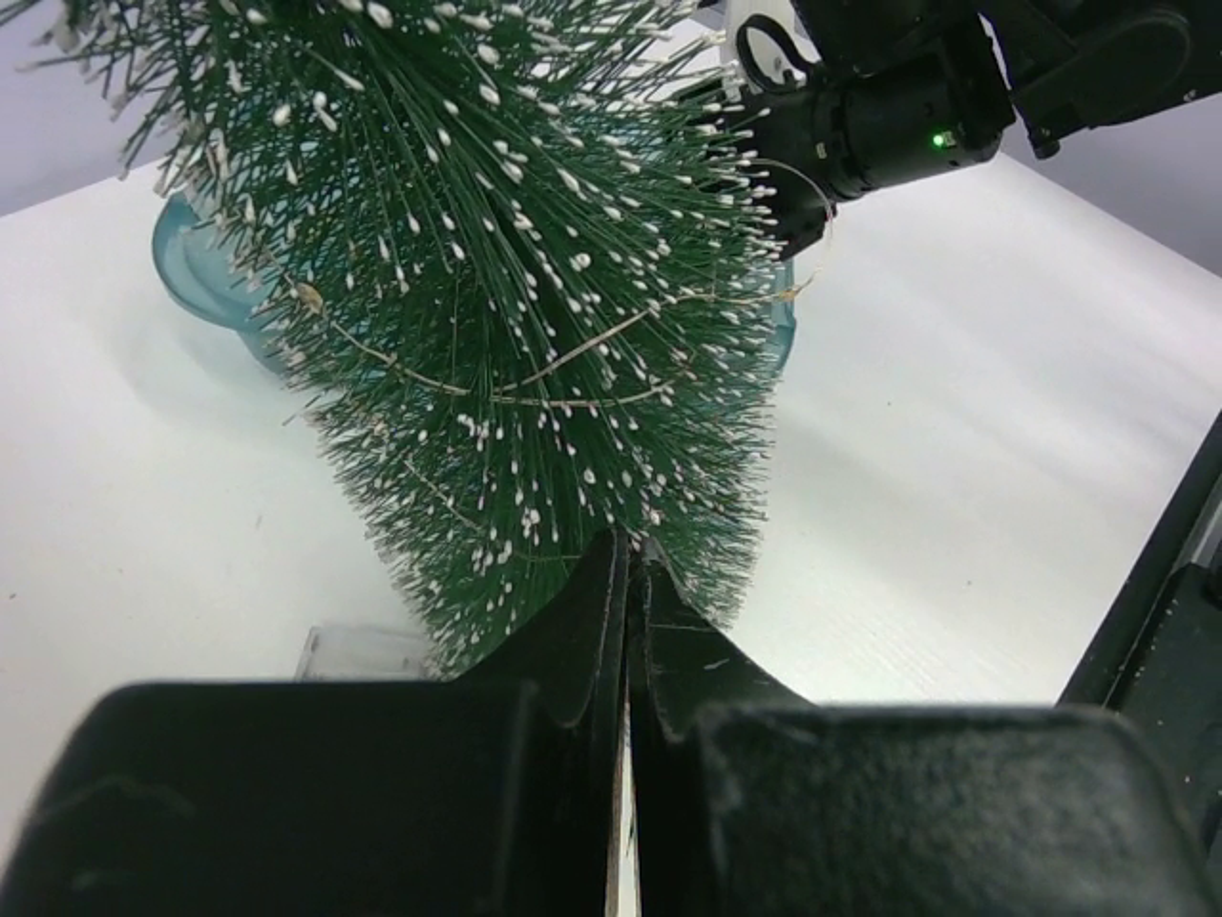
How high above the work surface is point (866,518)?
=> Roughly 0.0 cm
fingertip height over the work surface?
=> Roughly 25.1 cm
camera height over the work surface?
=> Roughly 38.4 cm
